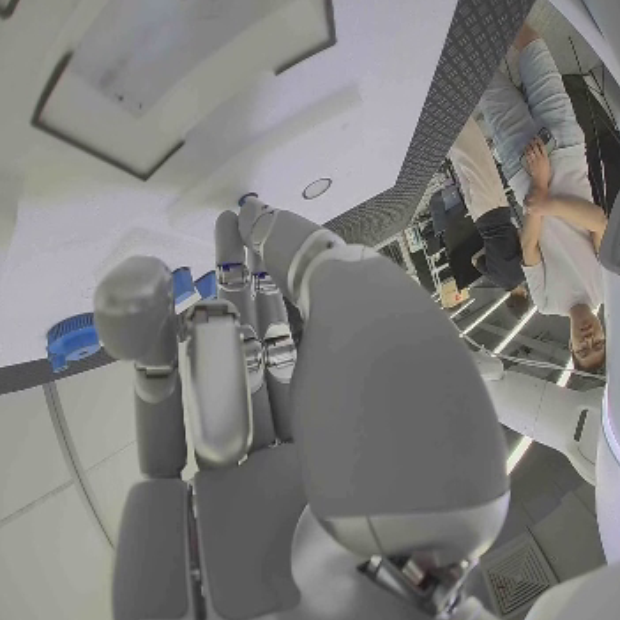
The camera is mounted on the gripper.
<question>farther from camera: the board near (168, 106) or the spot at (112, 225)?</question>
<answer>The spot at (112, 225).</answer>
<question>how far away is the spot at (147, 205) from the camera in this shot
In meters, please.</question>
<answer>0.09 meters.</answer>
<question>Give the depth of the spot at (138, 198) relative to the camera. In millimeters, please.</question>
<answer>87 millimeters.</answer>
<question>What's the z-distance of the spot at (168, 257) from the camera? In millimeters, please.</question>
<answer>144 millimeters.</answer>
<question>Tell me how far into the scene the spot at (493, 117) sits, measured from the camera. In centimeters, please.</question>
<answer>60 centimeters.</answer>
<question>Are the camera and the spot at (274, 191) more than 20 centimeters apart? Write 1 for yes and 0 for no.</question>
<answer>0</answer>
